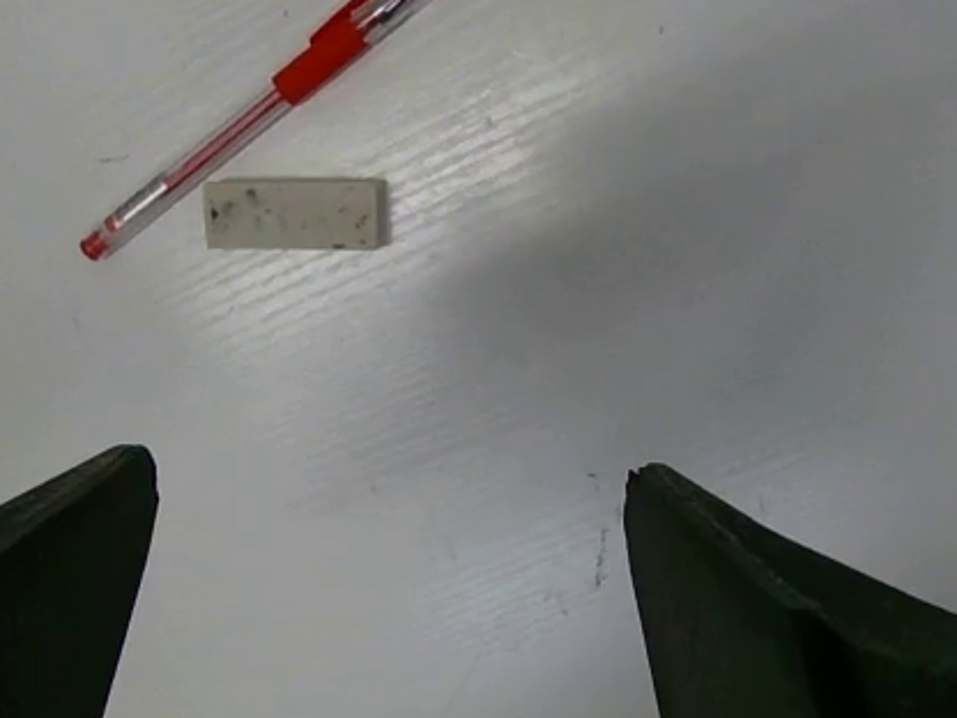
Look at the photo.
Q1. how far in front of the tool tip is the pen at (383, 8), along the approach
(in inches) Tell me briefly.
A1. The axial distance from the jaws to the pen at (383, 8) is 6.5 in.

